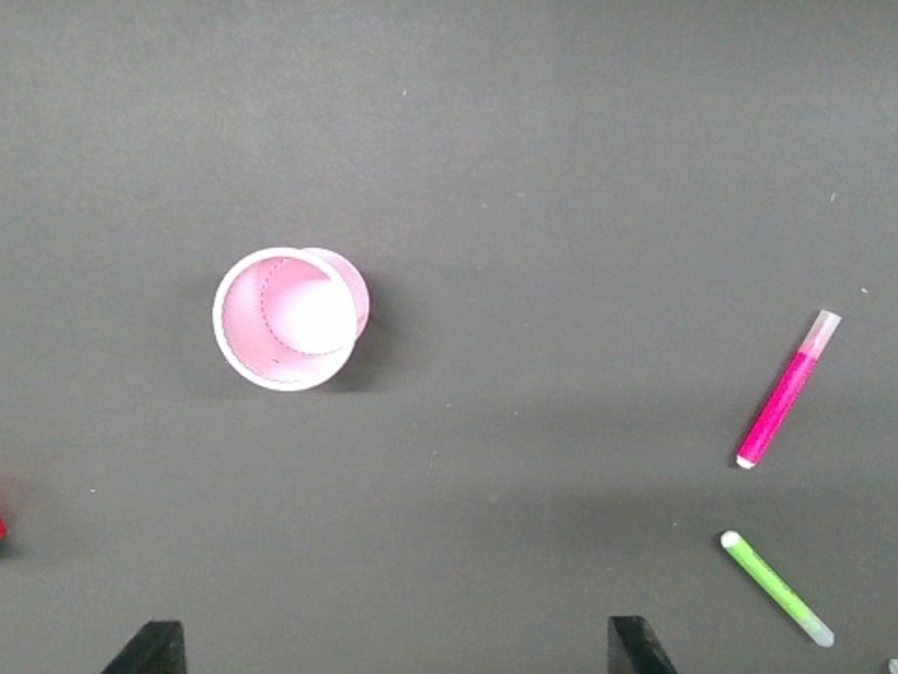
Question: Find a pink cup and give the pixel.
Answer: (x=289, y=319)

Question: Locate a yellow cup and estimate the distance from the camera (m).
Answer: The camera can't see the yellow cup from here.

